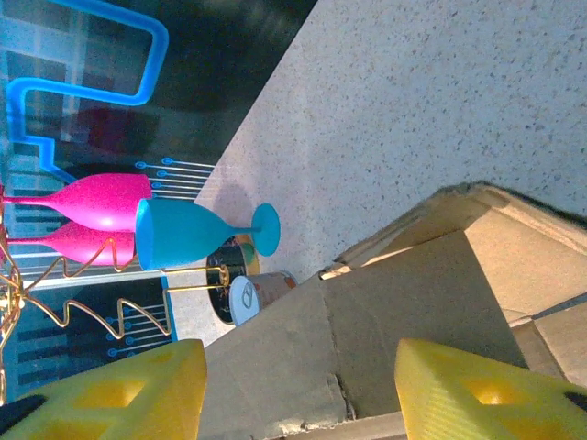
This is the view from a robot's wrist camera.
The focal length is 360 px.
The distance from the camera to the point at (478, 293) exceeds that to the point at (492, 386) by 0.031 m.
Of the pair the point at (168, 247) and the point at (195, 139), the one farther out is the point at (195, 139).
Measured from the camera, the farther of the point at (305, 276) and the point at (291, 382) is the point at (305, 276).
